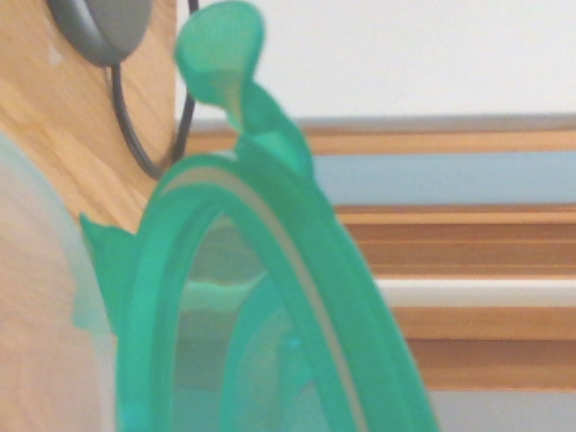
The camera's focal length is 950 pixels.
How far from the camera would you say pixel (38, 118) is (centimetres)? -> Maybe 42.7 cm.
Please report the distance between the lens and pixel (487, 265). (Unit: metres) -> It's 1.799 m away.
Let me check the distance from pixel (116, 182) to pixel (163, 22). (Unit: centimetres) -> I get 14.7 cm.
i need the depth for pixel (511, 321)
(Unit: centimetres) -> Maybe 191.0 cm.
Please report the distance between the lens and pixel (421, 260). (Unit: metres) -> Its depth is about 1.824 m.
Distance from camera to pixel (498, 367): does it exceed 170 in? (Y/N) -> N.
